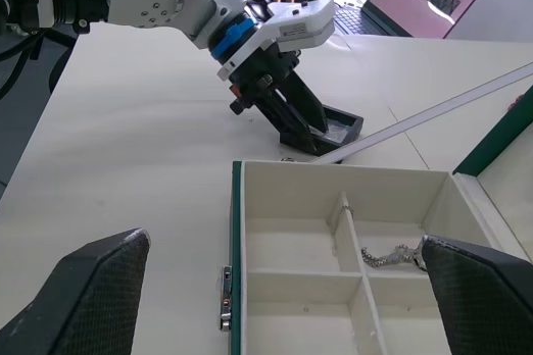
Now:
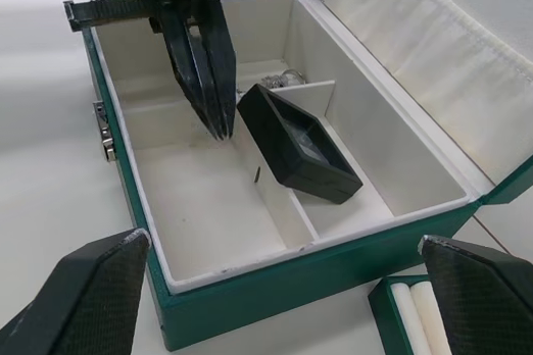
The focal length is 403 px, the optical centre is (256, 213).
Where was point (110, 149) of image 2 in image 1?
[226, 323]
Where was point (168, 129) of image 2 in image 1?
[289, 290]
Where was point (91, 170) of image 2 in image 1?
[205, 310]
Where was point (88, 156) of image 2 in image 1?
[207, 294]
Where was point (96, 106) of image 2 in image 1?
[225, 271]
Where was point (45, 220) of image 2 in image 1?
out of view
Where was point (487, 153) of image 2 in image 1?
out of view
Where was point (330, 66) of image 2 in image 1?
hidden
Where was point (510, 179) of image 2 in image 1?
out of view
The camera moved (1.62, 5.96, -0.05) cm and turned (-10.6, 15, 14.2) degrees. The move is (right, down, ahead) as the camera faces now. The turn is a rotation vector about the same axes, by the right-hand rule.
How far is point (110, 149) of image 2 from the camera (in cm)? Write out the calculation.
In image 1: (226, 323)
Lens distortion: small
Without the rotation = (226, 323) rotated by (10.6, -15, -14.2) degrees = (139, 267)
Parallax in y = 267 - 149 = 118 px
Pixels from centre = 267 - 213 = 54 px
Depth = (focal length × move down - pixels from centre × move ahead) / parallax = (403 × 5.96 - 54 × (-0.05)) / 118 = (2401.88 - (-2.7)) / 118 = 2404.58 / 118 = 20.4 cm
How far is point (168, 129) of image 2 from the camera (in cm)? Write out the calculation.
In image 1: (289, 290)
Lens distortion: small
Without the rotation = (289, 290) rotated by (10.6, -15, -14.2) degrees = (192, 218)
Parallax in y = 218 - 129 = 89 px
Pixels from centre = 218 - 213 = 5 px
Depth = (focal length × move down - pixels from centre × move ahead) / parallax = (403 × 5.96 - 5 × (-0.05)) / 89 = (2401.88 - (-0.25)) / 89 = 2402.13 / 89 = 27.0 cm
